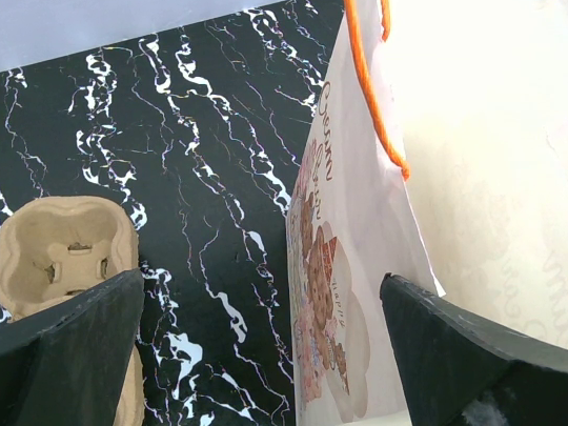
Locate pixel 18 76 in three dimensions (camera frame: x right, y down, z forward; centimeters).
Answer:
(-32.7, -16.8, 49.6)

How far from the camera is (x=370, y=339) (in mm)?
172

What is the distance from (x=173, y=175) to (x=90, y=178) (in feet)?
0.29

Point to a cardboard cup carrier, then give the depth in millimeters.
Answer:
[62,251], 363 millimeters

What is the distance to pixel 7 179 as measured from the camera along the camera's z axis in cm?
42.5

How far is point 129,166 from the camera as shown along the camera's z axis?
1.479 feet

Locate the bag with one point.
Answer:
(478, 186)

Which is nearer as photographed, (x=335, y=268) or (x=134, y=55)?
(x=335, y=268)

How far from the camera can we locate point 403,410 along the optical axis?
0.15 m

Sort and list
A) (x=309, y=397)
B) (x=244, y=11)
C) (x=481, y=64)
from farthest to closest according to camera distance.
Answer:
1. (x=244, y=11)
2. (x=309, y=397)
3. (x=481, y=64)

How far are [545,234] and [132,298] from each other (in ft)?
0.61

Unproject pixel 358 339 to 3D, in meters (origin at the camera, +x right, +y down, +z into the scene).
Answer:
(0.034, 0.058, 0.186)

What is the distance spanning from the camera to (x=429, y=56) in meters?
0.25

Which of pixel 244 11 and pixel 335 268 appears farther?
pixel 244 11

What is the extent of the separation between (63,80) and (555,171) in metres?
0.52

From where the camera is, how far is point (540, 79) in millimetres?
231

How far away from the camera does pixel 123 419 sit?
271 millimetres

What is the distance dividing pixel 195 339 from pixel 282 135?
0.847ft

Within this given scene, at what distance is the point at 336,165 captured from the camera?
0.22 metres
